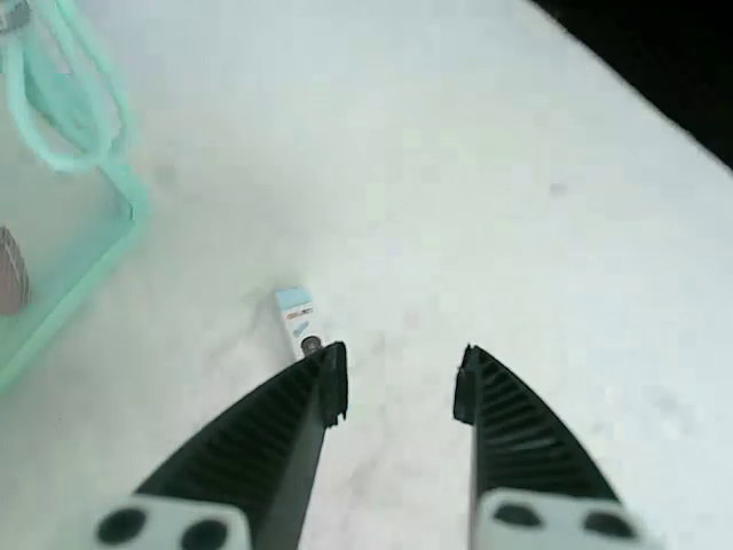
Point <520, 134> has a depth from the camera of 32 cm.
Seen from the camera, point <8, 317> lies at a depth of 23 cm.
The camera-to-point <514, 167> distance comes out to 31 cm.
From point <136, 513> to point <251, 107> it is 25 cm.
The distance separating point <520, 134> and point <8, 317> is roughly 29 cm.
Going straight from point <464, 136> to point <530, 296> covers 10 cm.
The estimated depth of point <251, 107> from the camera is 29 cm.
